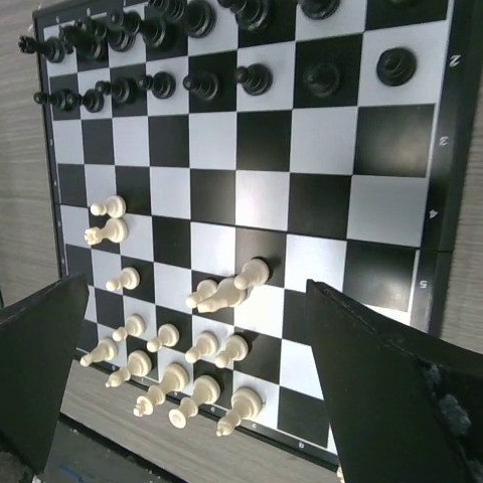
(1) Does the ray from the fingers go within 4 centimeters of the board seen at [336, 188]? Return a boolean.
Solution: false
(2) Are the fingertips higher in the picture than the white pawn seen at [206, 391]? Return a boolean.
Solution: true
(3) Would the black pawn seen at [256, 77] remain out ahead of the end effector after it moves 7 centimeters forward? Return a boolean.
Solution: true
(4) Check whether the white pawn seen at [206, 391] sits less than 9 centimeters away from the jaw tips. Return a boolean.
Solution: false
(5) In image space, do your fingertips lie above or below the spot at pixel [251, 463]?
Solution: above
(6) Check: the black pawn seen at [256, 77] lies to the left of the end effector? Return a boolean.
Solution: false
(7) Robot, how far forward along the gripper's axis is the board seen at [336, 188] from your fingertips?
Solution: 6.2 centimeters
